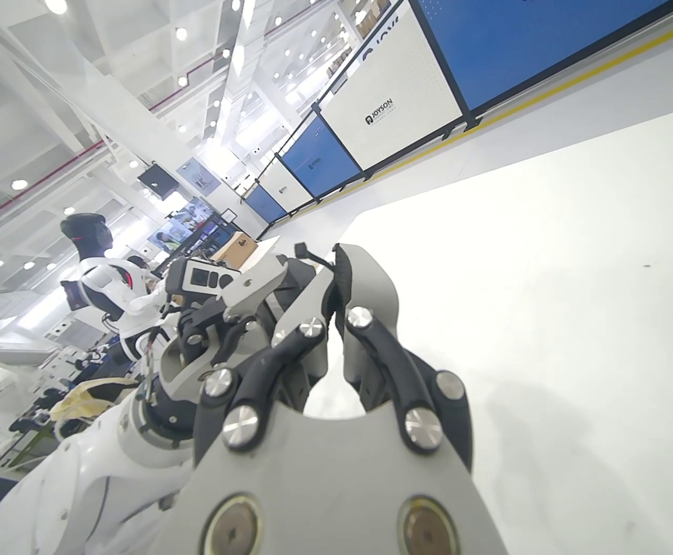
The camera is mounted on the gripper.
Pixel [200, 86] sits 4392 mm from the camera.
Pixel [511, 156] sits 1513 mm from the camera.
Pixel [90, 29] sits 3123 mm from the camera.
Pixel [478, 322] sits 256 mm from the camera.
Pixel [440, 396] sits 71 mm from the camera.
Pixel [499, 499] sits 161 mm from the camera.
